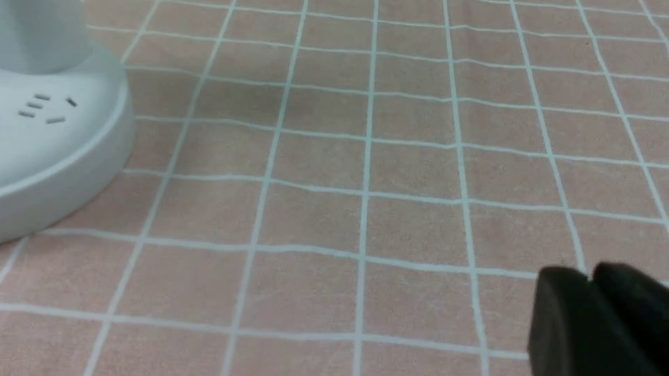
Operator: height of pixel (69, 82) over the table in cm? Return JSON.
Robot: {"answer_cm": 3.1}
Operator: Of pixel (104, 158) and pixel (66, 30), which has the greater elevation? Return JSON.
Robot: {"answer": "pixel (66, 30)"}
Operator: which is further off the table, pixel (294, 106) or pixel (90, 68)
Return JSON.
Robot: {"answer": "pixel (90, 68)"}
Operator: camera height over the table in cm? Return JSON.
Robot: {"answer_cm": 21.8}
